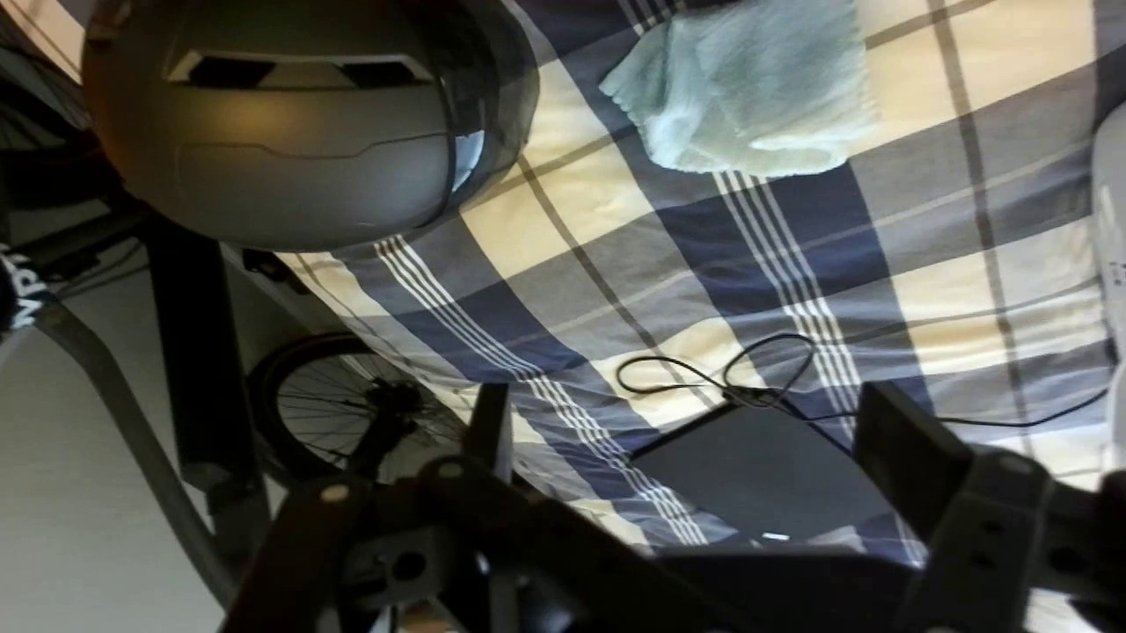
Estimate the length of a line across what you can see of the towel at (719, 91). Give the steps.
Real span ≈ 17.7 cm
Edges: (615, 101), (868, 78)
Span in pixels = √((868 − 615)² + (101 − 78)²) = 254 px
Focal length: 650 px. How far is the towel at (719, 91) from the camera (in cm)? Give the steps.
Depth = focal length × real span / span in pixels = 650 × 17.7 / 254 = 45.3 cm
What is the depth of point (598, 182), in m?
0.553
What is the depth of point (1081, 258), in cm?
56.1
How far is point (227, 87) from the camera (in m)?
0.369
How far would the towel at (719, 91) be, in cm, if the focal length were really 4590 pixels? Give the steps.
Depth = focal length × real span / span in pixels = 4590 × 17.7 / 254 = 319.9 cm
